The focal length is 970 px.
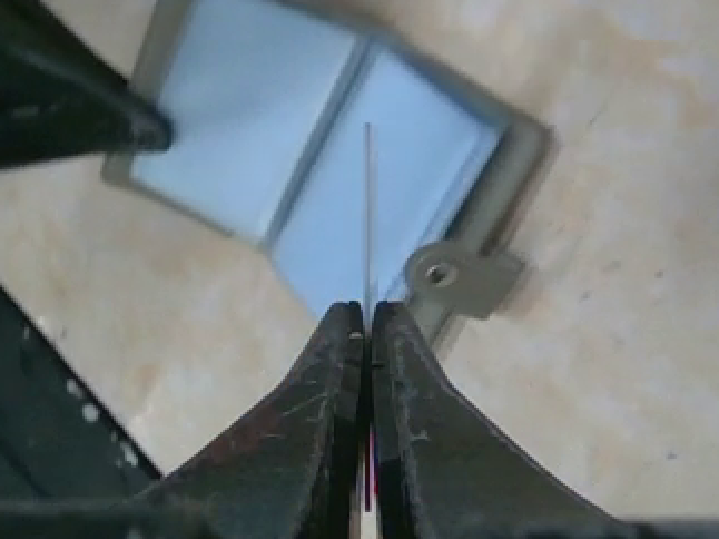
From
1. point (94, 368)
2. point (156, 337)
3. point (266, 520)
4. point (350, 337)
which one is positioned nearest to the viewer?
point (266, 520)

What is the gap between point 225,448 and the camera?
92 mm

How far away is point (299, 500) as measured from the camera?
7.7 centimetres

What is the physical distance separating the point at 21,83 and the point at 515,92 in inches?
6.84

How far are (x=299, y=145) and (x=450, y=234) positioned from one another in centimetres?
6.9

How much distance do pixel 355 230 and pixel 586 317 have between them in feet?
0.29

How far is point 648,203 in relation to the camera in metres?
0.29

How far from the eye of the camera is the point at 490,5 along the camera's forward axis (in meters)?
0.33

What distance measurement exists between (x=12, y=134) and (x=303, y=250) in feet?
0.38

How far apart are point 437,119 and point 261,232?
0.286 feet

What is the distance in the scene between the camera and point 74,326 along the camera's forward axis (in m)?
0.48

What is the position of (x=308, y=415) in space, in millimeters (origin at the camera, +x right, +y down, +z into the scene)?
(-5, 14, 99)

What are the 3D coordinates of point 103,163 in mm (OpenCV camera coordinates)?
(-122, -51, 462)

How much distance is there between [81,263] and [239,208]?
0.456 ft

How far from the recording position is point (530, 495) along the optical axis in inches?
3.12

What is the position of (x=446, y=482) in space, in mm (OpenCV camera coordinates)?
(7, 18, 83)

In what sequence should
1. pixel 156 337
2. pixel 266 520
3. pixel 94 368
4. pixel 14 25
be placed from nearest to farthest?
1. pixel 266 520
2. pixel 14 25
3. pixel 156 337
4. pixel 94 368

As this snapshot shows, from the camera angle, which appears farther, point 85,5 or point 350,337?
point 85,5

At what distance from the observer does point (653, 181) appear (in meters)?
0.29

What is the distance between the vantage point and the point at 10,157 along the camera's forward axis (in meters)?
0.36

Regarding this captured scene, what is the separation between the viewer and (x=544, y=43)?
0.31m

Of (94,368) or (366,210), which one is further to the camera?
(94,368)
